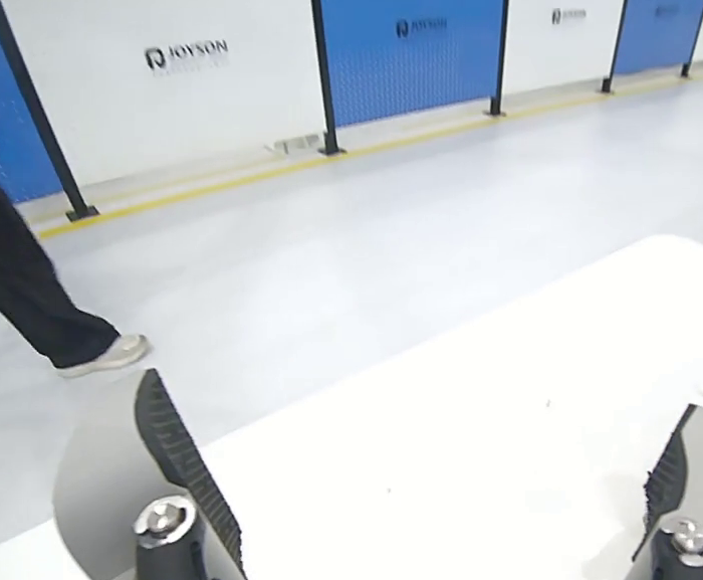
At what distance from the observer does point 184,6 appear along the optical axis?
8.475 ft

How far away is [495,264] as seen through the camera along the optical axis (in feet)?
6.48

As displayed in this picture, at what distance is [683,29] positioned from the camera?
4096mm

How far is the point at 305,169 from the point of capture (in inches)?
118.51

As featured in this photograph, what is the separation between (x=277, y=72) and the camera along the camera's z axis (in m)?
2.92

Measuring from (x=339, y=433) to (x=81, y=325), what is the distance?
4.328 feet

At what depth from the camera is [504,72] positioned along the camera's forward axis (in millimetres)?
3587

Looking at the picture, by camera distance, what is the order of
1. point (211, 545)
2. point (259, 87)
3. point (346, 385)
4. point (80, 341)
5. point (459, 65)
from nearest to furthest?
point (211, 545), point (346, 385), point (80, 341), point (259, 87), point (459, 65)

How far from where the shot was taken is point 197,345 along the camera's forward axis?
167.2 centimetres

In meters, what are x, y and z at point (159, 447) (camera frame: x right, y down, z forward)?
(-0.035, 0.028, 0.088)

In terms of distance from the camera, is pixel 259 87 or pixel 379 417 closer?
pixel 379 417

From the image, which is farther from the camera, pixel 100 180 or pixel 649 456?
pixel 100 180

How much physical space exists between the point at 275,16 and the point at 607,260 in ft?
8.68

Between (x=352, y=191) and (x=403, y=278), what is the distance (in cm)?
90.6

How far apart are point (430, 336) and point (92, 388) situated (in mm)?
1046

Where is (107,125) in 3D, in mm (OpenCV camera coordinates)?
(-1135, -759, 2610)

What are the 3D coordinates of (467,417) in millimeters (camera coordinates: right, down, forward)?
(105, 115, 423)

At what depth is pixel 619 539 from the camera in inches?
11.94

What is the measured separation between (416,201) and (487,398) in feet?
7.14

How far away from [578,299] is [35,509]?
4.261 ft

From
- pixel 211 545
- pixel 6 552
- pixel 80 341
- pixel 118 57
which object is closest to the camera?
pixel 211 545

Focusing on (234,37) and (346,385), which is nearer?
(346,385)

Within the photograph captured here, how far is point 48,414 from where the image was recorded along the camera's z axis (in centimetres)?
143.6
